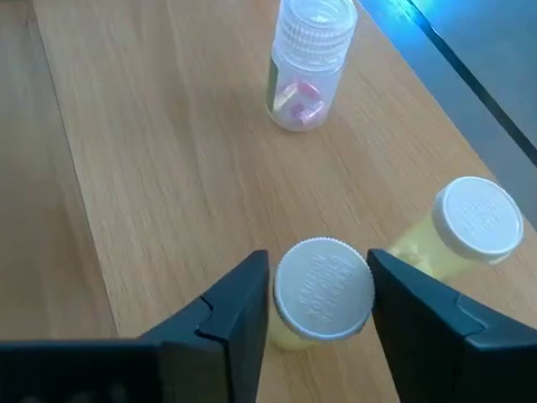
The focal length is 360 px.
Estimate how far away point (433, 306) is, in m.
0.070
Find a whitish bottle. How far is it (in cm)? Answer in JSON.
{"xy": [309, 62], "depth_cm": 15.2}
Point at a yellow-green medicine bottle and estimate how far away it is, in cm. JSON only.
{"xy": [323, 288], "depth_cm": 9.3}
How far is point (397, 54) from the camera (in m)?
0.225
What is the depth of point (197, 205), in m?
0.163
